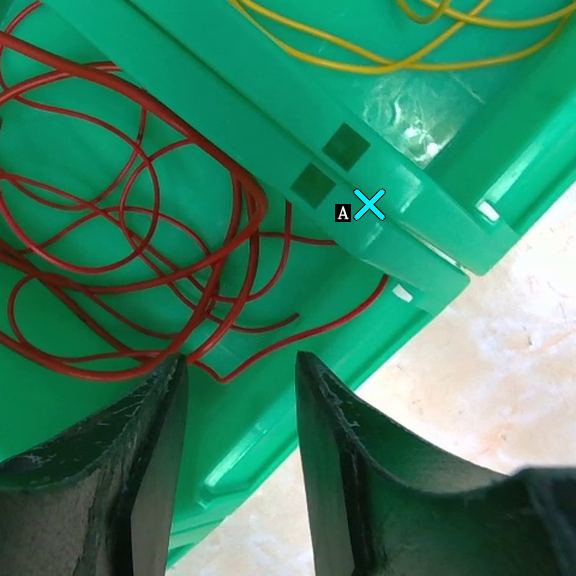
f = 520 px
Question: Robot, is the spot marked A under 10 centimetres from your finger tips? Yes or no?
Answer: yes

